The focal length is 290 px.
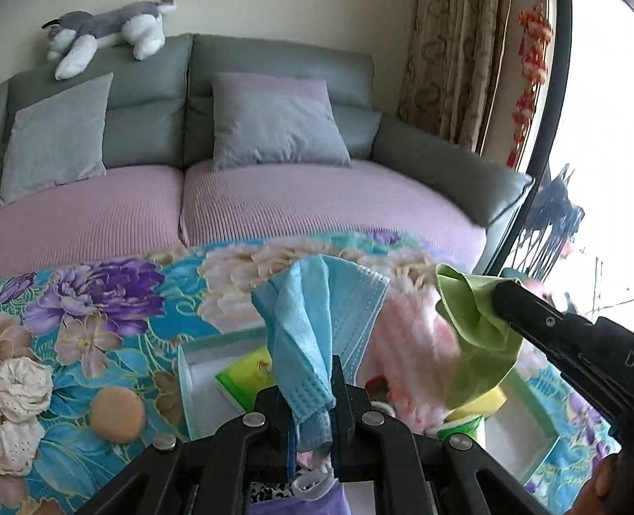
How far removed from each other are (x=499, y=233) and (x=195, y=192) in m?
0.89

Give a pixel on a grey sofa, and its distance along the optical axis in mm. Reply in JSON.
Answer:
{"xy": [262, 64], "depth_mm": 849}

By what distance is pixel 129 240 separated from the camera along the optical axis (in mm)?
384

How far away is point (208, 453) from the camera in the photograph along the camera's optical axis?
62 mm

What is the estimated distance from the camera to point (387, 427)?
0.07m

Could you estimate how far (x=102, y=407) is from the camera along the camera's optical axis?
0.488 feet

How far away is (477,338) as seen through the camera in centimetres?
12.8

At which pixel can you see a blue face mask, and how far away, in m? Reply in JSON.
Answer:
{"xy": [318, 316], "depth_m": 0.107}

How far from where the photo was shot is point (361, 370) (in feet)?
0.79

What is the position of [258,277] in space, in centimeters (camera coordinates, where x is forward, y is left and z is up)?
(33.6, 6.9, -2.4)

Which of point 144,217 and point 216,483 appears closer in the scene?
point 216,483

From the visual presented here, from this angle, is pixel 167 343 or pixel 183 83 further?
pixel 183 83

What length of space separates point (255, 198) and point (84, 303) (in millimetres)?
369

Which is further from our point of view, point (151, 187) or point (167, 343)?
point (151, 187)

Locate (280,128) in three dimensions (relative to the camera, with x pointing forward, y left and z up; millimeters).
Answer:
(733, 98, 358)

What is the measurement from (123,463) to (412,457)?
20.5 centimetres

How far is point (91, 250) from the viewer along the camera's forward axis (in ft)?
1.11

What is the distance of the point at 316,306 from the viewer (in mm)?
110

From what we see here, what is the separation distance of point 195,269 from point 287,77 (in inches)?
31.11
